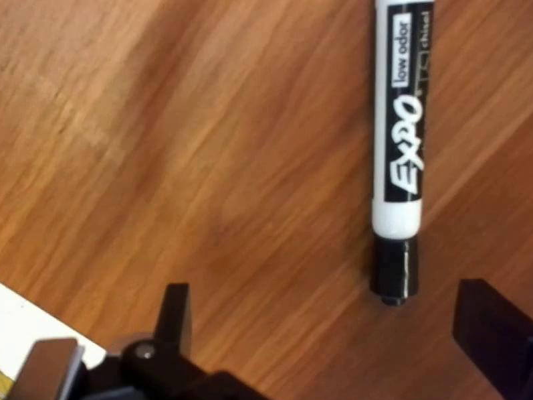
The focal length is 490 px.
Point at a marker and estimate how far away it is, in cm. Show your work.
Location: (398, 154)
Edge pixels: (372, 151), (422, 153)
Span in pixels = √((422 − 372)² + (153 − 151)²) = 50 px
True span ≈ 1.7 cm
Depth = focal length × true span ÷ span in pixels = 490 × 1.7 ÷ 50 = 16.7 cm
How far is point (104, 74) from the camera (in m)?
0.18
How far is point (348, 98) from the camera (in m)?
0.18
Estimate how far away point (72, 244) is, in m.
0.21
